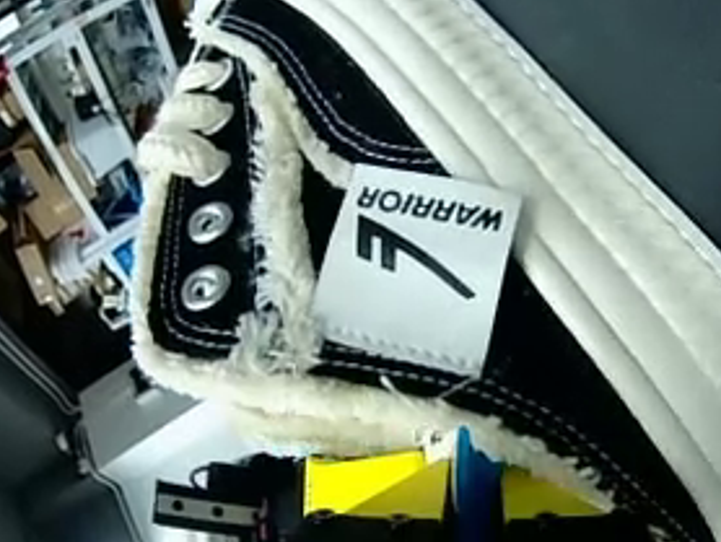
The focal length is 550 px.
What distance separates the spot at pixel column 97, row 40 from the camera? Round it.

89 in

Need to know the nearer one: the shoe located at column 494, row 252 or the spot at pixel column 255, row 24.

The shoe located at column 494, row 252

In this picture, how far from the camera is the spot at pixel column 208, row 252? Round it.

5 in

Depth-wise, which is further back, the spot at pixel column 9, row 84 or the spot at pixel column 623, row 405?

The spot at pixel column 9, row 84

